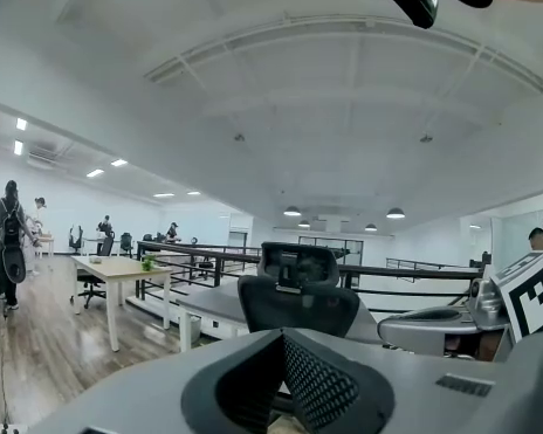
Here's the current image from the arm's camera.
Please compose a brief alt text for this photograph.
A wide-angle view of a bright office space with desks, chairs, dark railings and several people.
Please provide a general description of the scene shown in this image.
The image shows a bright, open indoor workspace with white walls, a white ceiling and wood-look flooring. Desks and office chairs are arranged near dark railings, and several people are visible in the background. A dark gripper-like part and a grey surface occupy the foreground.
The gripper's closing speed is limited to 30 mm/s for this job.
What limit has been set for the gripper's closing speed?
The gripper's closing speed is limited to 30 mm/s.
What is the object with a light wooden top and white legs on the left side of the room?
A table
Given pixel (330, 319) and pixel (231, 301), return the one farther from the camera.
Pixel (231, 301).
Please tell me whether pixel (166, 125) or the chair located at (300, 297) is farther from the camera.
Pixel (166, 125).
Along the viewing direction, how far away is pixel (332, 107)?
2.64 meters.
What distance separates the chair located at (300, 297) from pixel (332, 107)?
3.09 meters.
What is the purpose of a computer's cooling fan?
A cooling fan moves air through the computer to carry heat away from its components.
